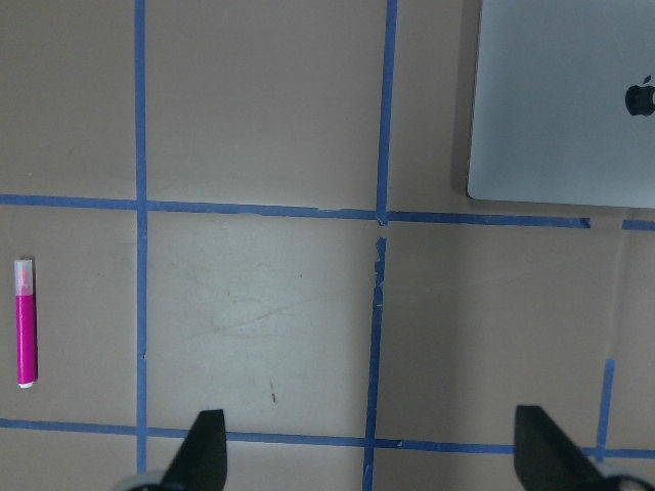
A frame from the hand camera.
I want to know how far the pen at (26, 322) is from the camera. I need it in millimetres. 482mm
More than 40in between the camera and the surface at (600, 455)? no
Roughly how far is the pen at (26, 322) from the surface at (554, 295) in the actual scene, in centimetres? 53.6cm
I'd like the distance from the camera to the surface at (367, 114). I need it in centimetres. 46.0cm
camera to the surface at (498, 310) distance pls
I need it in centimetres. 48.1cm
